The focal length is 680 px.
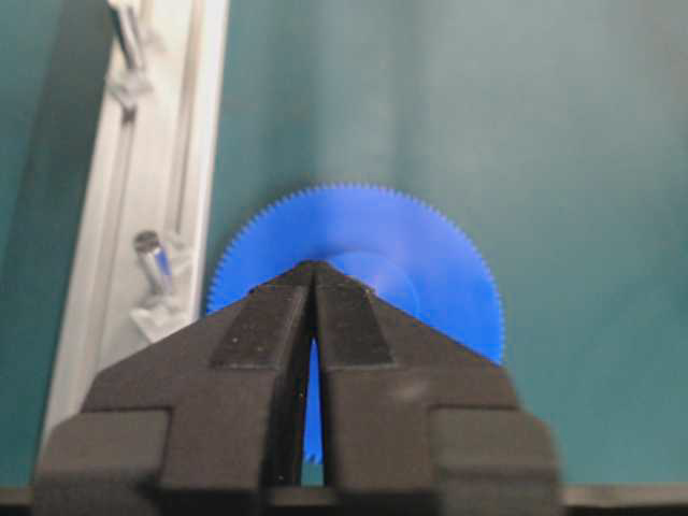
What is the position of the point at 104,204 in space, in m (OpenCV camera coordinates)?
(-0.119, -0.026, 0.359)

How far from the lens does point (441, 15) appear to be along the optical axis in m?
0.46

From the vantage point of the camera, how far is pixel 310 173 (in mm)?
391

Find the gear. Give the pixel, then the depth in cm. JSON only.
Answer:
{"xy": [430, 269], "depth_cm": 36.8}

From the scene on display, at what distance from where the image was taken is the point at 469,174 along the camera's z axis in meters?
0.40

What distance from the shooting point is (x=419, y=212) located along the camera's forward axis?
0.38m

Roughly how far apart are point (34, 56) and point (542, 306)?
1.106ft

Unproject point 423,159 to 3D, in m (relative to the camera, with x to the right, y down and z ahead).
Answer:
(0.054, -0.055, 0.402)

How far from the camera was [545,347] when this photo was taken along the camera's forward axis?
0.36 meters

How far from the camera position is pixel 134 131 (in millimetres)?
373

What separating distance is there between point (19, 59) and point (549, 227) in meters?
0.33

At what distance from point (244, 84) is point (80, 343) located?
0.594 feet

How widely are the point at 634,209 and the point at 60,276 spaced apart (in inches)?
12.84

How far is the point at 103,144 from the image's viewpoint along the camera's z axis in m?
0.37

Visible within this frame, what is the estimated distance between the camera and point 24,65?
1.368ft
